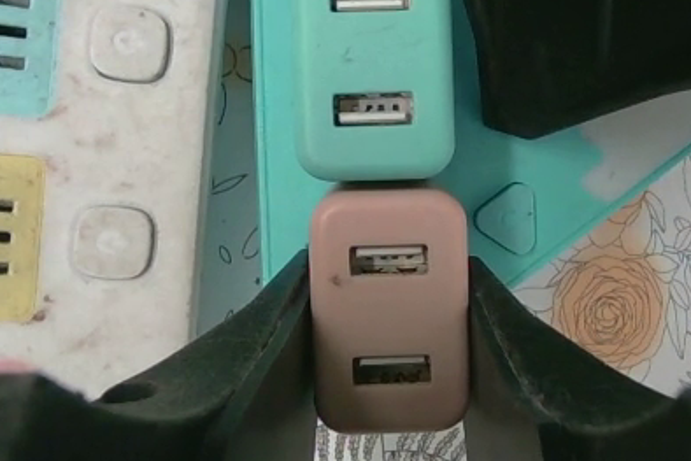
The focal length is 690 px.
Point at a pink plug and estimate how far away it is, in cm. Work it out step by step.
Location: (388, 335)
Edges: (387, 190), (391, 432)
Size in the image = √((391 - 387)² + (432 - 190)²) = 242 px
Physical size ≈ 4.0 cm
Depth = focal length · physical size / size in the image = 690 · 4.0 / 242 = 11.4 cm
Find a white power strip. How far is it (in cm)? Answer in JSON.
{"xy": [149, 28], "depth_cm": 14.5}
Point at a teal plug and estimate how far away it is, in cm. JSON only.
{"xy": [372, 53], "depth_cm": 10.8}
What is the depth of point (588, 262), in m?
0.209
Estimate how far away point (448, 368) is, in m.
0.112
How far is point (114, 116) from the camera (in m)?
0.144
